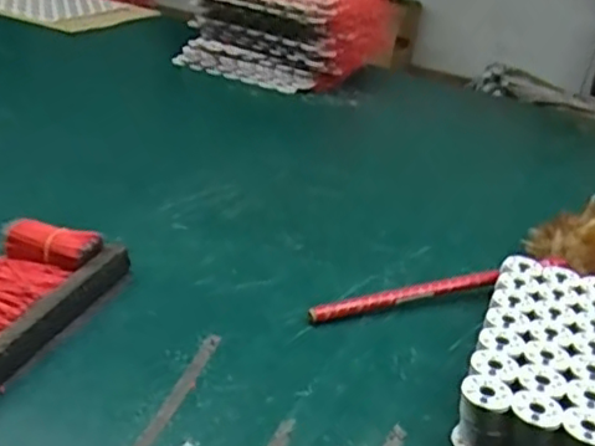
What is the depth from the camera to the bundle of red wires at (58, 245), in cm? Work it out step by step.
Edges: (2, 231), (98, 250)
True span parallel to the image plane ≈ 7.6 cm
Span in the image = sqrt((98 - 2)^2 + (250 - 231)^2) = 98 px
Focal length ≈ 710 px
Distance = focal length * true span / span in the image = 710 * 7.6 / 98 = 55.1 cm
